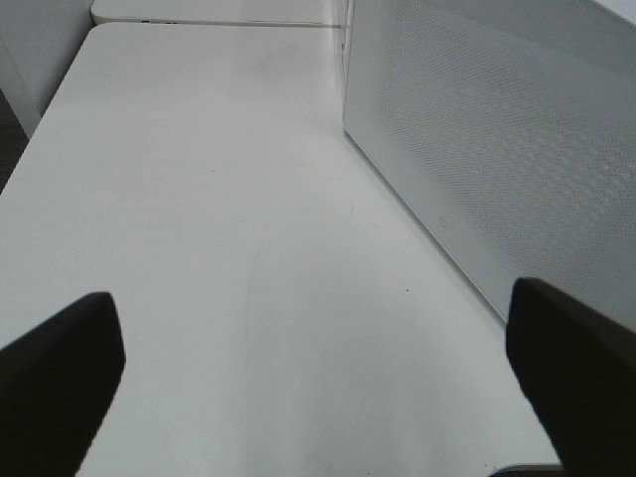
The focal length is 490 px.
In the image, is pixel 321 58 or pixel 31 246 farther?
pixel 321 58

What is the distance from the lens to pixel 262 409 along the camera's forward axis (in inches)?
13.78

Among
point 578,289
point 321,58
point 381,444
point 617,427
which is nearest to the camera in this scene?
point 617,427

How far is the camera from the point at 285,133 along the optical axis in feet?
1.805

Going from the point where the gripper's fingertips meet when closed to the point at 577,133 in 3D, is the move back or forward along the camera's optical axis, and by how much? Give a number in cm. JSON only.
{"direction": "forward", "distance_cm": 15.2}

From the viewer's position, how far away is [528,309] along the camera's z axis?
0.112 metres

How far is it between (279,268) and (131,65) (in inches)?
14.65

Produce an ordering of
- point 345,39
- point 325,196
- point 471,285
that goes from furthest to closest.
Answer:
point 345,39, point 325,196, point 471,285

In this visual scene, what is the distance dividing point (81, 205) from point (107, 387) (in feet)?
1.322

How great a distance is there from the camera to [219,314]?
0.399m

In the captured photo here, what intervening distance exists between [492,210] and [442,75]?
106 millimetres

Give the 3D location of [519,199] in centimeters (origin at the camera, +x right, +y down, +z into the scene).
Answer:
(13.7, -1.2, 33.2)

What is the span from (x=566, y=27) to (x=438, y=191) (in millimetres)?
178

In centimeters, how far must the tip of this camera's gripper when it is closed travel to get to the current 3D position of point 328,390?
25.9

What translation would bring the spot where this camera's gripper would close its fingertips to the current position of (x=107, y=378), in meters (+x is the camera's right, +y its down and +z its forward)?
(-0.048, 0.005, -0.007)

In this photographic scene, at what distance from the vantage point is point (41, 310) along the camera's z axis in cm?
39.7

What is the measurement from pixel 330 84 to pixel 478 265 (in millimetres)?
314

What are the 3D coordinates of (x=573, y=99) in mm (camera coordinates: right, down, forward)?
(139, -63, 267)

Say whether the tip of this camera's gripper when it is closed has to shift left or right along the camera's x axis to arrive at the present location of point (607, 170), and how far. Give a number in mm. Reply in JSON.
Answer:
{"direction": "right", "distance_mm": 155}

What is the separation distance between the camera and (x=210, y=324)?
393 millimetres

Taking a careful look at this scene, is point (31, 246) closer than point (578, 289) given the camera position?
No

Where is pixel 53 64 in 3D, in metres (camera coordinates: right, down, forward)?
(-0.319, -0.185, 0.600)

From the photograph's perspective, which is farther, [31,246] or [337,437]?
[31,246]

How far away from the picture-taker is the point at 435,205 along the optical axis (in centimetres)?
42.7

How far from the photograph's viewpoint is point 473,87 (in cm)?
33.6

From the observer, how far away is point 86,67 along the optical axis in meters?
0.624

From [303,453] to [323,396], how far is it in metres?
0.041
